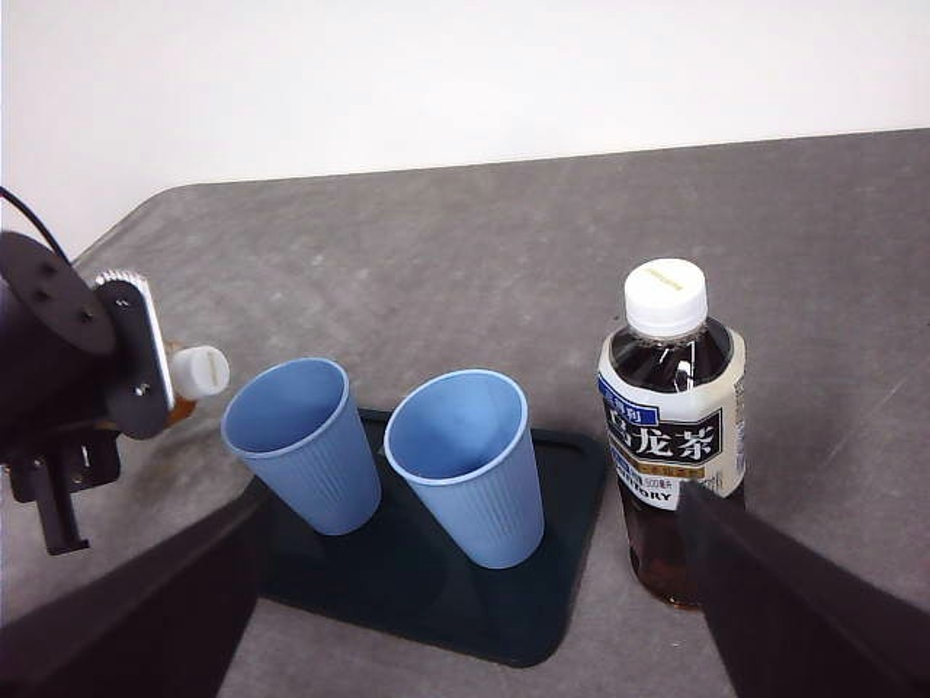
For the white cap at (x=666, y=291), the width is 1.2in.
